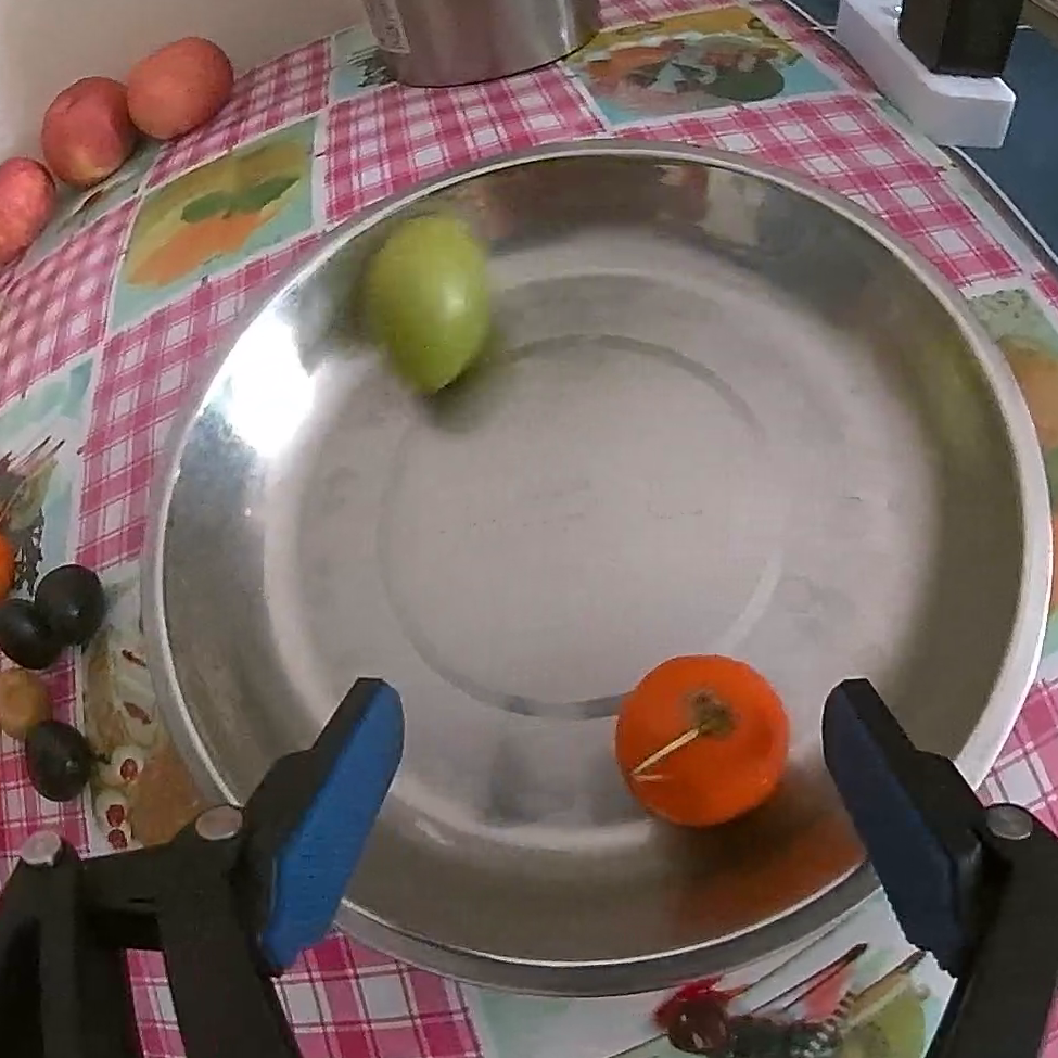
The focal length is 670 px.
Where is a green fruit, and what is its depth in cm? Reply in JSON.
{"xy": [430, 301], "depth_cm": 18.0}
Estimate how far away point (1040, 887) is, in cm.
5.5
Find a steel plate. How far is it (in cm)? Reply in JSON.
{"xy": [590, 507], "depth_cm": 17.9}
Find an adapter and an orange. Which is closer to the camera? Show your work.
Adapter: at (948, 29), depth: about 19.3 cm
Orange: at (701, 740), depth: about 12.1 cm
Depths: 12.1 < 19.3
Answer: orange
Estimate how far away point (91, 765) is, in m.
0.16
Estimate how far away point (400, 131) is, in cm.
26.4
